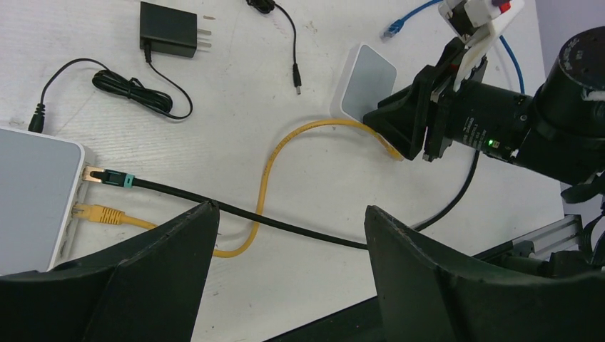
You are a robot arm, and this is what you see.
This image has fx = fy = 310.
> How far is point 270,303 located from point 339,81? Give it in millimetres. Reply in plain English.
The 3D distance between point 270,303 and point 339,81 comes to 277 millimeters.
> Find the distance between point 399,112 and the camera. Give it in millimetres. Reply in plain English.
The range from the camera to point 399,112 is 310 millimeters.
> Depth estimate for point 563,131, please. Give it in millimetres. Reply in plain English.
Point 563,131 sits 214 millimeters from the camera.
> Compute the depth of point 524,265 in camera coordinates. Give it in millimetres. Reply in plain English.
From where the picture was taken, point 524,265 is about 491 millimeters away.
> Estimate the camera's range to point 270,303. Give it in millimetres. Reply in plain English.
Point 270,303 sits 333 millimeters from the camera.
